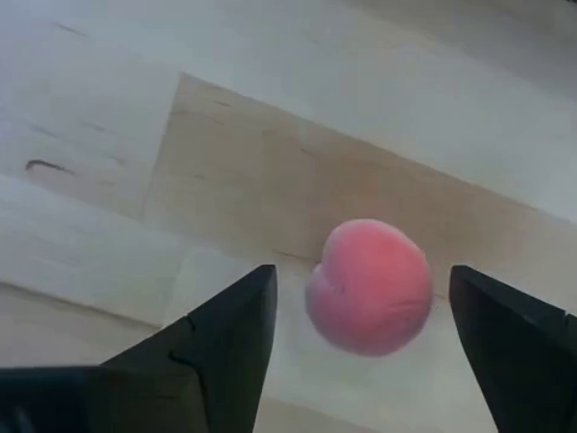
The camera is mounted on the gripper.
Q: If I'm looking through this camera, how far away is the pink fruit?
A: Approx. 101 mm
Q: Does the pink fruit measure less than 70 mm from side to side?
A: Yes
